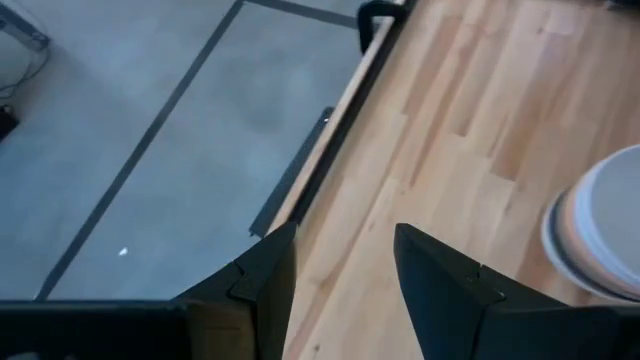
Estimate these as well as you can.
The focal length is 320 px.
How far is the surface at (x=360, y=26) away from the surface at (x=380, y=137) in centimetres? Digits only.

26.7

checking depth order, the surface at (x=71, y=176) or the surface at (x=347, y=132) nearer the camera?

surface at (x=347, y=132)

I want to know how far the surface at (x=407, y=220) is from the camera. (Unit: centimetres) Digits only.

51.1

Using depth, how far is the surface at (x=407, y=220) from the surface at (x=178, y=90) in centimetres? Digits only.

174.3

How far is the surface at (x=360, y=26) from where the picture was taken in centimetres? Digits only.

67.0

What depth would a depth sensor at the camera report for the surface at (x=380, y=137) in centimetres? Digits only.

56.7

At what distance from the camera does the surface at (x=178, y=90) appear in centimetres? Digits only.

184.4

